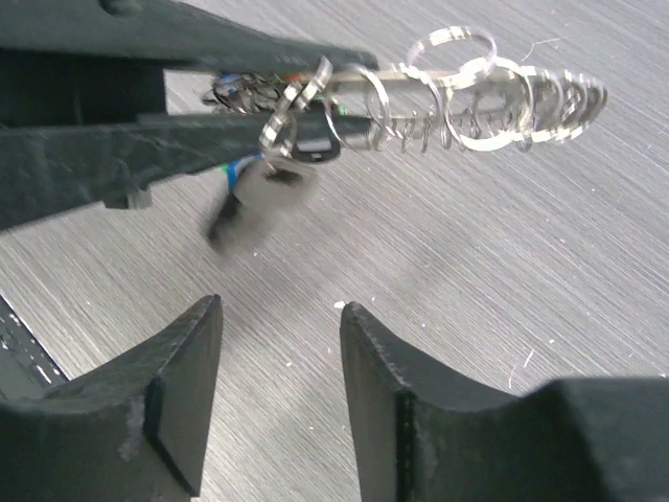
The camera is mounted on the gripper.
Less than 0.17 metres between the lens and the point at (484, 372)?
No
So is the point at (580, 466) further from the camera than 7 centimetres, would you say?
No
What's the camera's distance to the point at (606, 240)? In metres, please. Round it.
0.42 metres
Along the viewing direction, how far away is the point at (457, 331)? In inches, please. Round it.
15 inches
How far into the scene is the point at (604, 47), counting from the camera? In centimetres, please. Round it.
50 centimetres
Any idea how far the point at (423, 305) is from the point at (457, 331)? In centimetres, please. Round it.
3 centimetres
